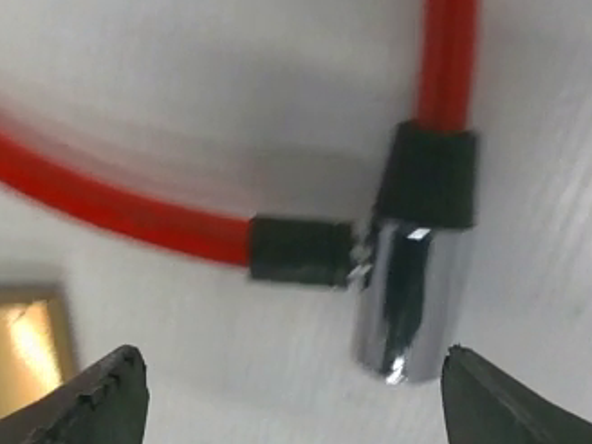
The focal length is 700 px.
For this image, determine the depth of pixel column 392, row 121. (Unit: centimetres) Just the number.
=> 17.7
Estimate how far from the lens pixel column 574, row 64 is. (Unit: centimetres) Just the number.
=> 16.6
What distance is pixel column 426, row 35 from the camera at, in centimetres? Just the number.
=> 16.7
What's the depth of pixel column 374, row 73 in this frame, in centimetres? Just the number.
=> 17.5
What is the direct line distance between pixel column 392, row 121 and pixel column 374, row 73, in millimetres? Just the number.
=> 13
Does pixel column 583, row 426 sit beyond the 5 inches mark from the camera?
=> Nope
